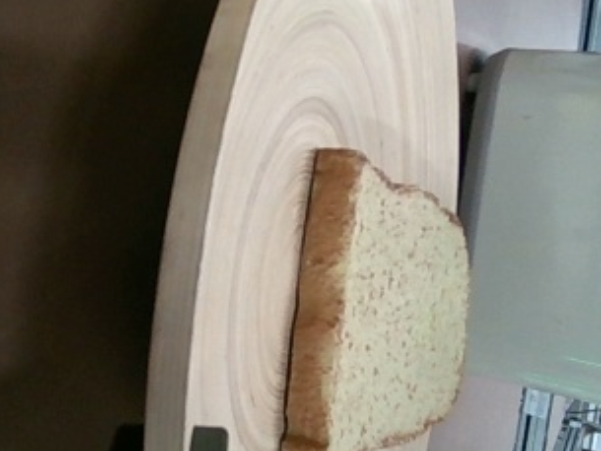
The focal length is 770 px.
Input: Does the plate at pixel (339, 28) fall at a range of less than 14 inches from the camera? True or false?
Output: true
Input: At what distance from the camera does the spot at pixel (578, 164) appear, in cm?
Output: 54 centimeters
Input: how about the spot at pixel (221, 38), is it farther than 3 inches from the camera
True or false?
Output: true
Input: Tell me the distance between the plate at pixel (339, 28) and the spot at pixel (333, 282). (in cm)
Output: 9 centimeters
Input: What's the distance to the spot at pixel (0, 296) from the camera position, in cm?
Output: 17 centimeters
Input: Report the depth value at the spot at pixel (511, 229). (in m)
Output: 0.56 meters
